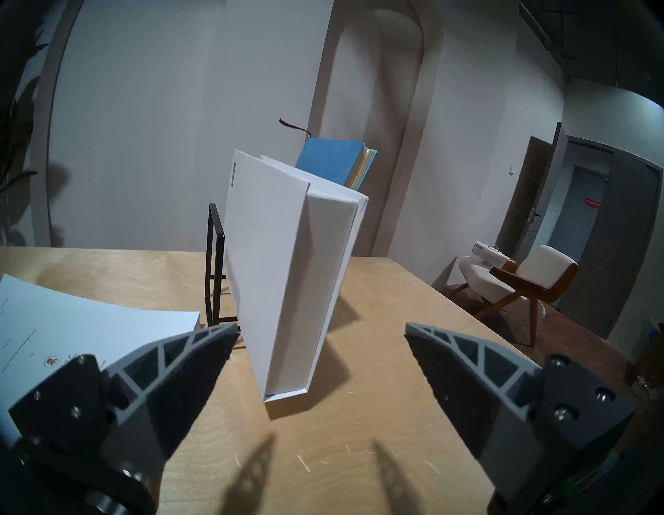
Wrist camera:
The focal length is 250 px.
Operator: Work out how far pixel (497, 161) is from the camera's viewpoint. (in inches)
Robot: 92.3 in
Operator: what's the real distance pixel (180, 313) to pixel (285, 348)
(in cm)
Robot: 17.7 cm
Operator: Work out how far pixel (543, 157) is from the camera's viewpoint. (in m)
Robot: 2.633 m
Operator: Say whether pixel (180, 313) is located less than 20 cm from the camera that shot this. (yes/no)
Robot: no
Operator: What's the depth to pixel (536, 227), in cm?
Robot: 273.1 cm
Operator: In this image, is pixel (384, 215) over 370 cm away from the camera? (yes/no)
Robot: no
